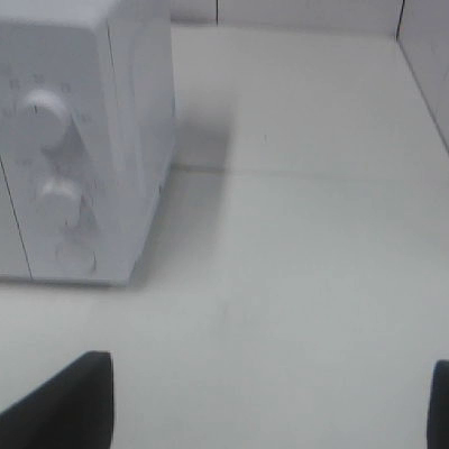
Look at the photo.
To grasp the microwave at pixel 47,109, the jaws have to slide left.
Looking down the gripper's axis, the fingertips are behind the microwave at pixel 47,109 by 13.0 in.
